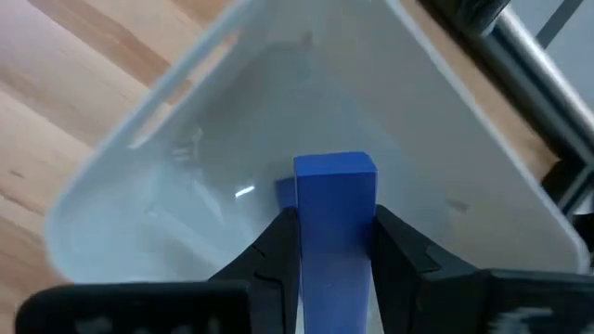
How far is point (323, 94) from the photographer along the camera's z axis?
0.185m

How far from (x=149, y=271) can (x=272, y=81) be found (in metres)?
0.136

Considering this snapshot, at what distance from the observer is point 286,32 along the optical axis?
17.5 cm

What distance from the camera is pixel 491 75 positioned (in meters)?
0.210

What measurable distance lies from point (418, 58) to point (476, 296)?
0.319 feet

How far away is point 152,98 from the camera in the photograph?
96 millimetres

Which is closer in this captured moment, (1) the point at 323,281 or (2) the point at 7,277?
(1) the point at 323,281

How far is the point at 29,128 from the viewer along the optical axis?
15.4 cm

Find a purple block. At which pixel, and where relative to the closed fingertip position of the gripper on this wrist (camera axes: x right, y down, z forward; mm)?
[334, 223], offset (-1, -1, -15)

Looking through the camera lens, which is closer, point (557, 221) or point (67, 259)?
point (67, 259)

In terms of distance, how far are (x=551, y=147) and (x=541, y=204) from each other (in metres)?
0.122

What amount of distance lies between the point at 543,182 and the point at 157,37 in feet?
0.954

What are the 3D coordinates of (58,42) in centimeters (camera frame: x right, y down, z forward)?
(-12.5, -6.4, 15.1)

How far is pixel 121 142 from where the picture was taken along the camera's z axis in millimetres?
100

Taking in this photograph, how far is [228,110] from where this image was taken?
175 millimetres

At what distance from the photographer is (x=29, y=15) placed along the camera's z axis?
0.482 ft

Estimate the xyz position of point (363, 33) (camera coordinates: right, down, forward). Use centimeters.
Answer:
(2.6, -5.8, 12.8)

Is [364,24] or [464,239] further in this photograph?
[464,239]
